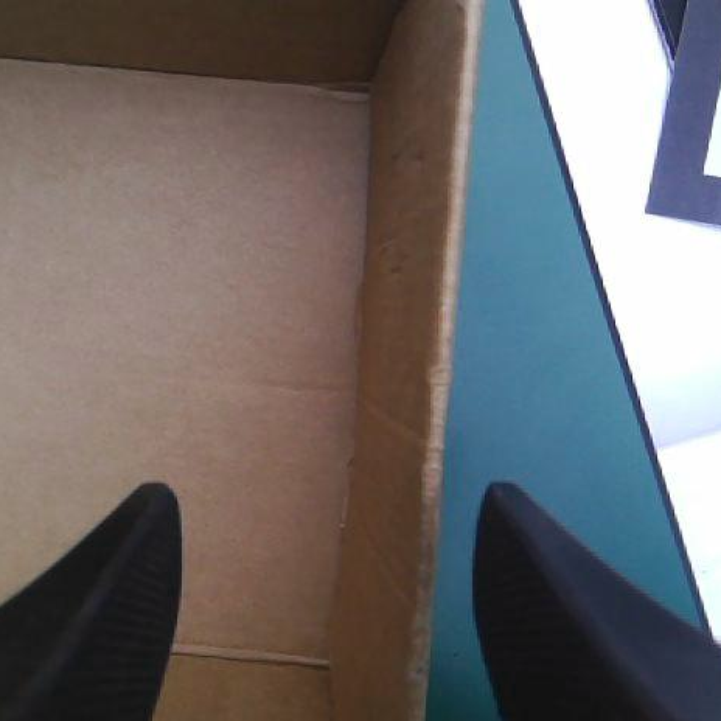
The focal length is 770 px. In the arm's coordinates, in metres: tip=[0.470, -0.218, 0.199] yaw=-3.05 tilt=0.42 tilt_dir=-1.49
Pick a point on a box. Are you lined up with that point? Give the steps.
Box: pixel (139, 241)
Going straight down, the gripper lands at: (316, 461)
Offset right in the picture ≈ -0.056 m
Offset up in the picture ≈ 0.066 m
Picture right, in the arm's axes = (cos(yaw), sin(yaw)) = (cos(-3.05), sin(-3.05)) = (-0.996, -0.091)
Picture up, in the arm's axes = (-sin(yaw), cos(yaw)) = (0.091, -0.996)
Move = offset right × picture right + offset up × picture up = -0.056 × (-0.996, -0.091) + 0.066 × (0.091, -0.996) = (0.062, -0.061) m
Goal = tip + move = (0.470, -0.218) + (0.062, -0.061) = (0.532, -0.279) m
Length of the move = √(0.062² + (-0.061)²) = 0.087 m
Lined up (within 0.02 m)? 0.087 ≥ 0.02, so no
